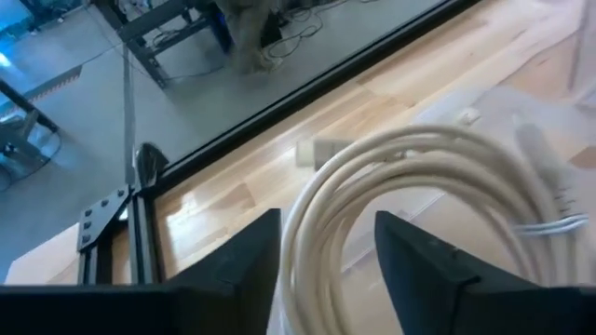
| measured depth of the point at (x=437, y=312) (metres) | 0.07 |
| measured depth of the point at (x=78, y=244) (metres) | 0.29 |
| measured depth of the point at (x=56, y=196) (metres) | 1.81 |
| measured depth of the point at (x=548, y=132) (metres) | 0.27 |
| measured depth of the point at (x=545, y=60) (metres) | 0.34 |
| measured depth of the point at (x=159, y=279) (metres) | 0.26 |
